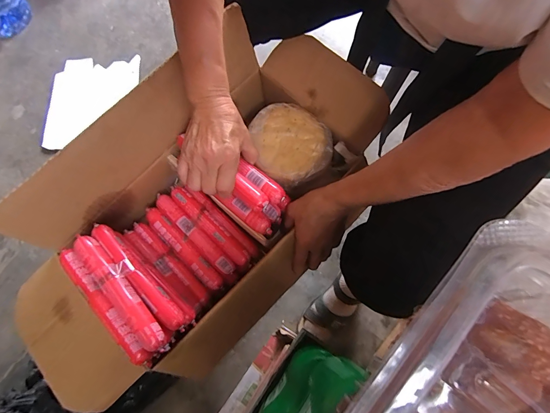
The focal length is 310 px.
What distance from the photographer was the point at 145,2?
1035 mm

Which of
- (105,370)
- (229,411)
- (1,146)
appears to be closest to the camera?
(105,370)

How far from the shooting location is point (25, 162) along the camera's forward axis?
2.838 feet

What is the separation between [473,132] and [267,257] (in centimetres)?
27.3

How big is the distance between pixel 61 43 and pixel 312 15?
969 millimetres

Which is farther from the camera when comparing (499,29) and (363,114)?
(363,114)

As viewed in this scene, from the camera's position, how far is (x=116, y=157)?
1.307 ft

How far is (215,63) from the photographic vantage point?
349 mm

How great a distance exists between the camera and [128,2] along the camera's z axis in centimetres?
104.0

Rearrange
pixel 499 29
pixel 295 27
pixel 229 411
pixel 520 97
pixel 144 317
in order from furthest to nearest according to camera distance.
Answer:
pixel 229 411 > pixel 295 27 > pixel 144 317 > pixel 520 97 > pixel 499 29

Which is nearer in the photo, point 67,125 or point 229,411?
point 229,411

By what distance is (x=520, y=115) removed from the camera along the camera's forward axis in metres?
0.223

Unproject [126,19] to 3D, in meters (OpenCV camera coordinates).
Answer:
(-0.489, -0.615, 1.017)

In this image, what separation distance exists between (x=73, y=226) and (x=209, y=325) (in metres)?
0.227

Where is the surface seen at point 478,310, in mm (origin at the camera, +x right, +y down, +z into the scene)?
(98, 50, 148)

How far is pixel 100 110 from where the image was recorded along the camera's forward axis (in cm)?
93.1

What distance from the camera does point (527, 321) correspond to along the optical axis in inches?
6.53

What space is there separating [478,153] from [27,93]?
3.956ft

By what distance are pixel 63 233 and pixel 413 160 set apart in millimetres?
438

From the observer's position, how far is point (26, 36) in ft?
3.382

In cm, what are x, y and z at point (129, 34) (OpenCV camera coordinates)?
(-46.9, -55.3, 99.3)

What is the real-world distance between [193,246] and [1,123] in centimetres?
88.3

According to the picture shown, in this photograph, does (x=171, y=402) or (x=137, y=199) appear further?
(x=171, y=402)
